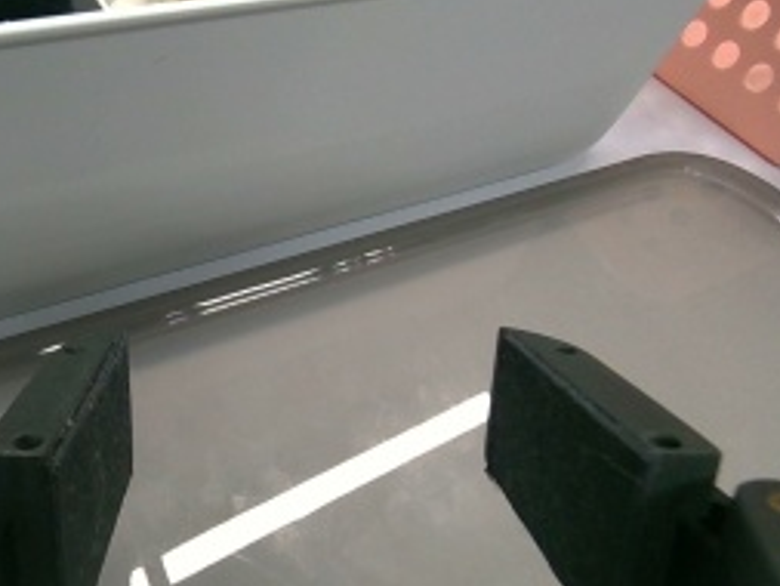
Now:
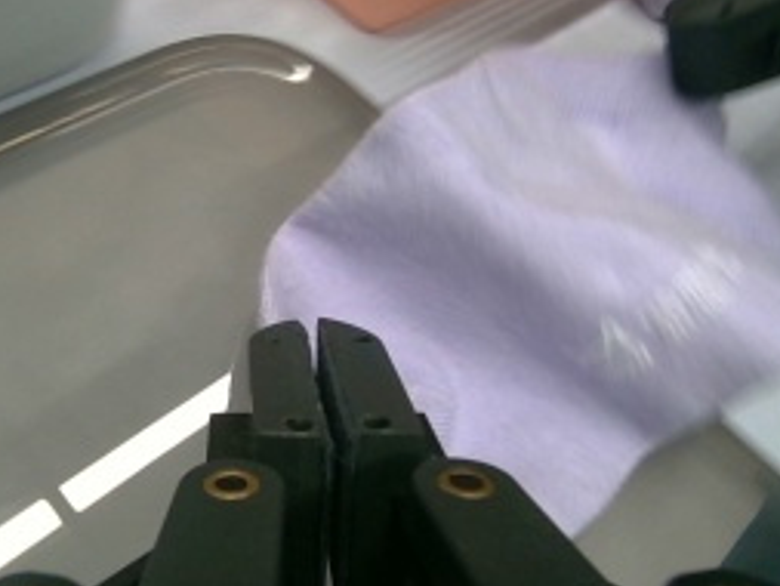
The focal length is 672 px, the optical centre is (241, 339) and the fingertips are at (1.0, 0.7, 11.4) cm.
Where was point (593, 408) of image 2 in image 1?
out of view
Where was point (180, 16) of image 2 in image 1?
[630, 137]
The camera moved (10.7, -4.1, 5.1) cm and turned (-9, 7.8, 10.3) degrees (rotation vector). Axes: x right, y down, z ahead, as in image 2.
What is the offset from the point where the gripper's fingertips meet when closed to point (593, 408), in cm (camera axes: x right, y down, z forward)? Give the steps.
In image 1: out of view, so can't triangulate
Depth ≈ 12.7 cm
Right of the camera = (x - centre x) × depth / focal length = (593 - 241) × 12.7 / 672 = 6.7 cm
Down from the camera = (y - centre y) × depth / focal length = (408 - 339) × 12.7 / 672 = 1.3 cm
From the fingertips = (right, down, depth) - fingertips = (6.7, 1.3, 12.7) - (1.0, 0.7, 11.4) = (5.7, 0.6, 1.3) cm
Between the fingers? no
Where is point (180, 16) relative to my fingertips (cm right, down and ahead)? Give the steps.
In image 1: (630, 137)
Lens distortion: small
With the camera's turn undone = (630, 137) rotated by (9, -7.8, -10.3) degrees = (487, -27)
Disparity in x = 487 - 180 = 307 px
Pixels from centre = 487 - 241 = 246 px
Depth = (focal length × move right - pixels from centre × move ahead) / disparity = (672 × 10.7 - 246 × 5.1) / 307 = (7190.4 - 1254.6) / 307 = 5935.8 / 307 = 19.3 cm
Right of the camera = (x - centre x) × depth / focal length = (180 - 241) × 19.3 / 672 = -1.8 cm
Down from the camera = (y - centre y) × depth / focal length = (16 - 339) × 19.3 / 672 = -9.3 cm
From the fingertips = (right, down, depth) - fingertips = (-1.8, -9.3, 19.3) - (1.0, 0.7, 11.4) = (-2.8, -10.0, 7.9) cm
Between the fingers? no
